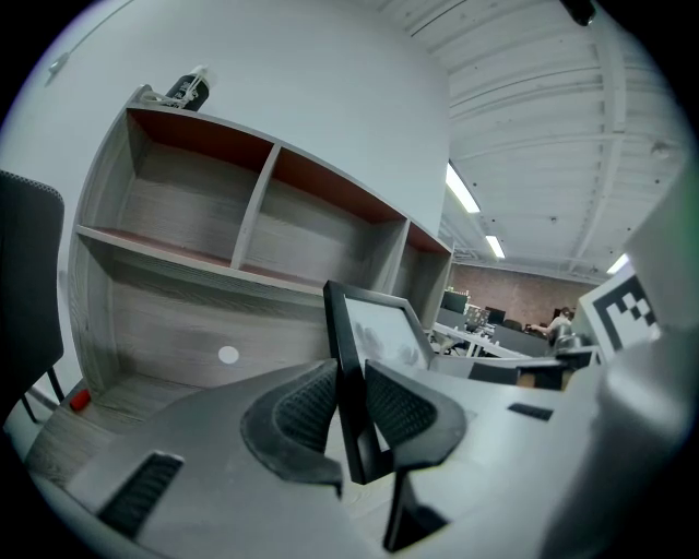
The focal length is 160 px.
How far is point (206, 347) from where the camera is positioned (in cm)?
29.6

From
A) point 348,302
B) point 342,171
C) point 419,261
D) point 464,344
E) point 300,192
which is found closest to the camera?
point 348,302

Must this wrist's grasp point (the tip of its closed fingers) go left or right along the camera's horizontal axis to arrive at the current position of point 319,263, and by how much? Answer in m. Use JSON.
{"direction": "left", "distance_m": 0.076}

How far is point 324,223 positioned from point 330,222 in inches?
0.58

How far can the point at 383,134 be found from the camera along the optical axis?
0.427 meters

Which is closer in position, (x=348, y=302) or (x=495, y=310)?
(x=348, y=302)

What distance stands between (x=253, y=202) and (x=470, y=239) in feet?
15.031

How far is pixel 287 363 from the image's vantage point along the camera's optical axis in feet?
1.334

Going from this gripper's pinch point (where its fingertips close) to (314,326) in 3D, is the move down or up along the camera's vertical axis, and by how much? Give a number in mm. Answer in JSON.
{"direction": "down", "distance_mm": 70}

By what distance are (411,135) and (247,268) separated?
2.334ft

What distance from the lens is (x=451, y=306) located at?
7.533 feet

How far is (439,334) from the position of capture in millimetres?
2717

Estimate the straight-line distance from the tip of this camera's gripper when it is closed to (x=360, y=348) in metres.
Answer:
0.010

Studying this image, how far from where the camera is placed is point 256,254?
0.325 m

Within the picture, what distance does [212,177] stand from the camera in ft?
0.802

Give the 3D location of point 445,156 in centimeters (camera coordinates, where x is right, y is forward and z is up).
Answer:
(46.9, 61.4, 59.9)

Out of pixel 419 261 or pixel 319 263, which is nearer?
pixel 319 263

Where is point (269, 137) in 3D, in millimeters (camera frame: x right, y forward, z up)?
(-115, 184, 213)

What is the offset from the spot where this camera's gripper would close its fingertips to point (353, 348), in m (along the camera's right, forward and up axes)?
(-0.004, 0.005, 0.004)

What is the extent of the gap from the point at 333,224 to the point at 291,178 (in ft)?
0.489

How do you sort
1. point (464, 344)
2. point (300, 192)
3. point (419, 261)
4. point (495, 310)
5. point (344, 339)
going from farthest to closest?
1. point (495, 310)
2. point (464, 344)
3. point (419, 261)
4. point (300, 192)
5. point (344, 339)

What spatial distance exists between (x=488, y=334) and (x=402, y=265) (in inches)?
91.51

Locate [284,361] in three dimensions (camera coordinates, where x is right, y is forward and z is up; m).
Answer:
(-0.167, 0.401, -0.216)

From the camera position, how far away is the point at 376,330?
0.441ft

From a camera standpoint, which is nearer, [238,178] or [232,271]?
[232,271]

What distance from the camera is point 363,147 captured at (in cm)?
39.9

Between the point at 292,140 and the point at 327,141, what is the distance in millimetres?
92
